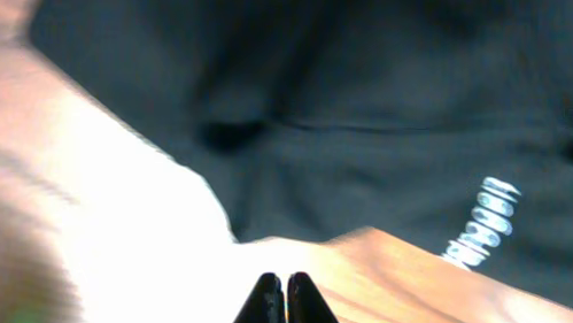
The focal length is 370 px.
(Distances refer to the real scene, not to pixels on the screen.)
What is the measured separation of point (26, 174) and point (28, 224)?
24 mm

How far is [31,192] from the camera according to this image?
15.4 centimetres

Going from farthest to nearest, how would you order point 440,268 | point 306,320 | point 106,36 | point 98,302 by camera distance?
point 440,268
point 98,302
point 106,36
point 306,320

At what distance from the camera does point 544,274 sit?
0.702 feet

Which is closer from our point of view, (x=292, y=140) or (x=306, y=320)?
(x=306, y=320)

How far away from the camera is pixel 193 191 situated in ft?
0.540

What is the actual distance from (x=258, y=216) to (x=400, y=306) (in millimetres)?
102

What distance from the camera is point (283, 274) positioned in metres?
0.189

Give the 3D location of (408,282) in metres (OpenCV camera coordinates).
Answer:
(0.067, 0.066, 0.204)

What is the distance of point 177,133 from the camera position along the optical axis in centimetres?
15.4

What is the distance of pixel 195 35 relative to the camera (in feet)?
0.465

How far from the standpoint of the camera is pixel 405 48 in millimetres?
154

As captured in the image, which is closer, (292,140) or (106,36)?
(106,36)

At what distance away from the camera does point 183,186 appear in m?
0.163

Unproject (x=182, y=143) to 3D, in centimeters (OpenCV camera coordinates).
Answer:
(-4.4, -0.8, 15.6)

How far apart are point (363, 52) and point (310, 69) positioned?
0.023 m

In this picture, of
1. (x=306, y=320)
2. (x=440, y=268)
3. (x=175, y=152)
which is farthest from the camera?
(x=440, y=268)

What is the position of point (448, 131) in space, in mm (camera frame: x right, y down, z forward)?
(75, -14, 173)

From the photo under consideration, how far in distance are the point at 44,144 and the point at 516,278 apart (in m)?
0.248

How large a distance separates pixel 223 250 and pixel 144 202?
4.3 centimetres

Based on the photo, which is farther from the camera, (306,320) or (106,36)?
(106,36)

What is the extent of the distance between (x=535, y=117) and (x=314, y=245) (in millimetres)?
122

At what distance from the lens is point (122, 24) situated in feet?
0.447
